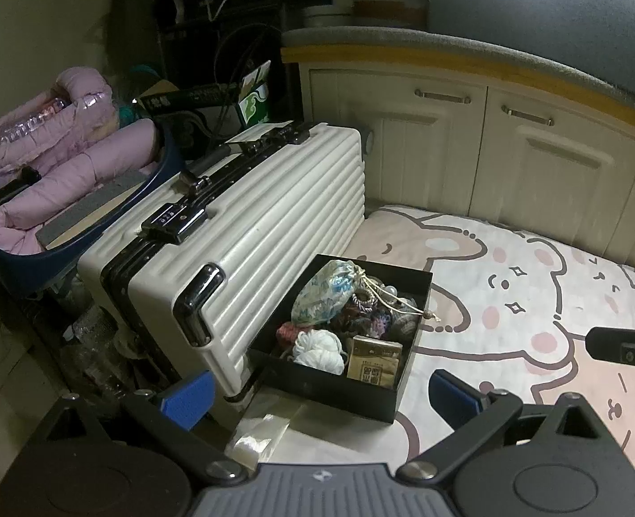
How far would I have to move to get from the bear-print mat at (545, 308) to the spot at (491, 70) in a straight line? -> 41.2 cm.
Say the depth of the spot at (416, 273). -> 44.4 cm.
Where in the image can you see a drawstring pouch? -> (322, 297)
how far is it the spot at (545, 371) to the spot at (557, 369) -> 2.3 cm.
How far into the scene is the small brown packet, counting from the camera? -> 33.8 cm.
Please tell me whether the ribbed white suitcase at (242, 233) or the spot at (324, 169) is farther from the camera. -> The spot at (324, 169).
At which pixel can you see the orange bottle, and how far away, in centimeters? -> Can't see any orange bottle.
